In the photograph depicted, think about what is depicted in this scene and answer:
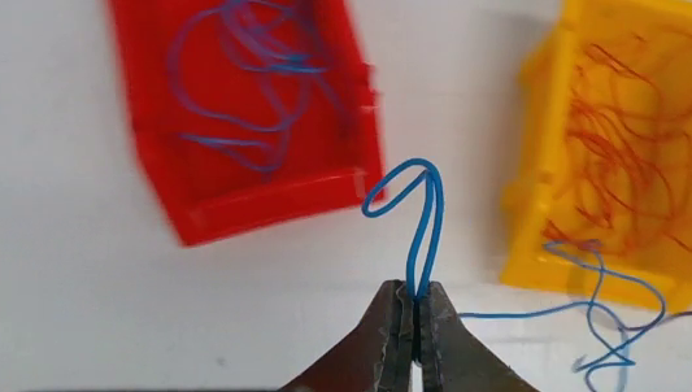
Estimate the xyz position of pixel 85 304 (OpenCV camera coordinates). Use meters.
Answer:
(-0.157, 0.066, 0.357)

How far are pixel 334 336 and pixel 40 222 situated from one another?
192mm

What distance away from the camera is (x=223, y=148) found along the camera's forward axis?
0.356 meters

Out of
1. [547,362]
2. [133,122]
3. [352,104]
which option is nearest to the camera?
[133,122]

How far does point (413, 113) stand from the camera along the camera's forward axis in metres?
0.375

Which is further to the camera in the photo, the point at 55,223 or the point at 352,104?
the point at 55,223

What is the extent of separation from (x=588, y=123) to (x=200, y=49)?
0.853ft

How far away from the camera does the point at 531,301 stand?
1.164 ft

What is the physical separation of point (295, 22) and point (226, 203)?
0.431 ft

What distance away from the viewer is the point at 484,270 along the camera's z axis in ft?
1.174

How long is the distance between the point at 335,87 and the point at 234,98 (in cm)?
6.3

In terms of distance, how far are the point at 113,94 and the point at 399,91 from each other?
0.596ft

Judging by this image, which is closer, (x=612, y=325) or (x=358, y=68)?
(x=358, y=68)

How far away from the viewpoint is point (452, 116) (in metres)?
0.376

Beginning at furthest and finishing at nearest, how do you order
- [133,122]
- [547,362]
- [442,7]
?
[442,7] > [547,362] > [133,122]

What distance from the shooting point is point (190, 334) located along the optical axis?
13.91 inches

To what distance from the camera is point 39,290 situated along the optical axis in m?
0.359

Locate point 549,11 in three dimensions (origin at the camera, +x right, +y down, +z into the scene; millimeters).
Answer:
(146, -133, 393)

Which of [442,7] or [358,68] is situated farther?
[442,7]

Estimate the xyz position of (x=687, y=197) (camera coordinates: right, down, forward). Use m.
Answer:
(0.210, 0.001, 0.318)

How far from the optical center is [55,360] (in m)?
0.351

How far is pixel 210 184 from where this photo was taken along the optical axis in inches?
13.92

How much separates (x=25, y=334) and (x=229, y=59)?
0.205 m
